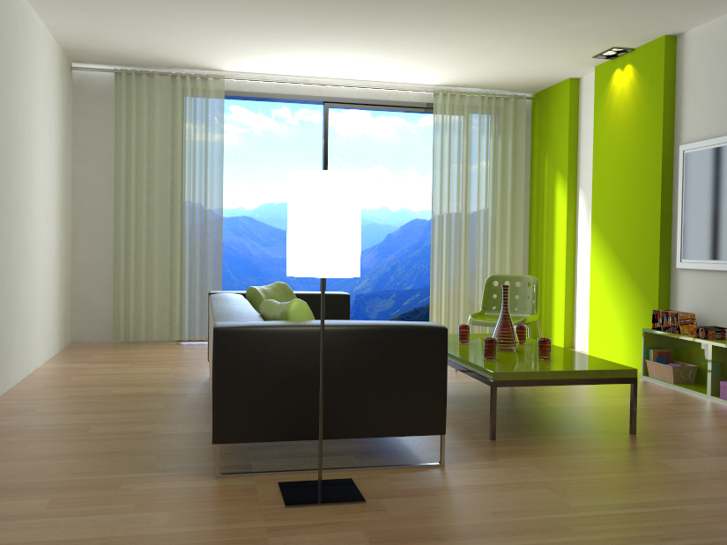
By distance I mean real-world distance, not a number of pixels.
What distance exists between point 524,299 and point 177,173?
3.52 metres

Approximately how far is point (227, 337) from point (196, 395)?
75.4 inches

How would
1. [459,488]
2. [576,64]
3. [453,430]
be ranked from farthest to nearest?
1. [576,64]
2. [453,430]
3. [459,488]

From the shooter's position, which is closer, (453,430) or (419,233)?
(453,430)

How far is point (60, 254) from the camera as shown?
6901 millimetres

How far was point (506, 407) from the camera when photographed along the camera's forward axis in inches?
187

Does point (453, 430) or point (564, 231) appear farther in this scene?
point (564, 231)

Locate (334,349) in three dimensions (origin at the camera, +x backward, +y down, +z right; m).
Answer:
(-3.30, 0.32, -0.12)

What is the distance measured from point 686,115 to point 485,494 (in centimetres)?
396

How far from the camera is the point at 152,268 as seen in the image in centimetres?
752

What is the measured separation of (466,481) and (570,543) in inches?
28.5

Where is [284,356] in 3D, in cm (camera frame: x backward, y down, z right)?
(-326, 35, -33)

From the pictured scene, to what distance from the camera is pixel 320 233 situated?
289 cm

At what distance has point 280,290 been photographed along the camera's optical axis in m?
5.45

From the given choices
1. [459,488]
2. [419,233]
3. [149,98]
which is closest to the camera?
[459,488]

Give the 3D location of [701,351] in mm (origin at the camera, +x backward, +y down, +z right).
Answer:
(-5584, 573, 2440)

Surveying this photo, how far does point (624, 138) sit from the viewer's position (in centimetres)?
651

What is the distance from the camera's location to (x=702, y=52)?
564 centimetres

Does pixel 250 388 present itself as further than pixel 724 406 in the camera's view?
No

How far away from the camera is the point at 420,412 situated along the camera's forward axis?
3394 millimetres

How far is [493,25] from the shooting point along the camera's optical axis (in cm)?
579

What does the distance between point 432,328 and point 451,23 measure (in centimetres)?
319

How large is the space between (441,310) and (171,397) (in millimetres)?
3816
